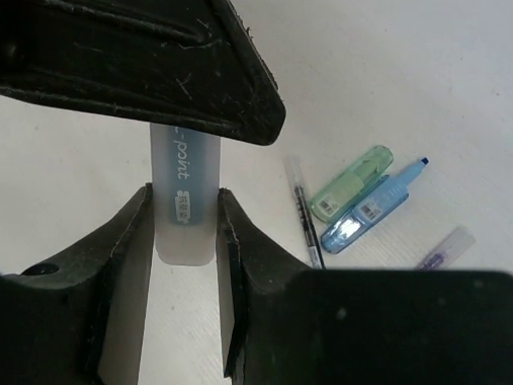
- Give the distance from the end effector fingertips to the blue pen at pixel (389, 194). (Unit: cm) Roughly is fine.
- approx. 25 cm
